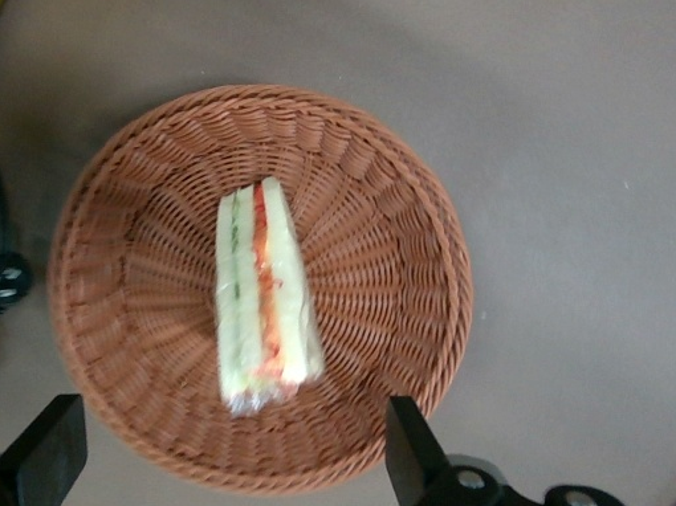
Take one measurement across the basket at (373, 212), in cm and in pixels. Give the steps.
Actual span: about 29.0 cm
Opposite edges: (114, 432), (404, 143)
Span in the image = sqrt((404 - 114)^2 + (432 - 143)^2) = 409 px
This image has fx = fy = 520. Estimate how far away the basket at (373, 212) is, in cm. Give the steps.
Depth = focal length * actual span / span in the image = 520 * 29.0 / 409 = 36.9 cm
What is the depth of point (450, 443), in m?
0.420
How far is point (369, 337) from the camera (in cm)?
39.2
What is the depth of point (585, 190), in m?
0.380
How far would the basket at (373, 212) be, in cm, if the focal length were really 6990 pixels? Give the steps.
Depth = focal length * actual span / span in the image = 6990 * 29.0 / 409 = 495.6 cm
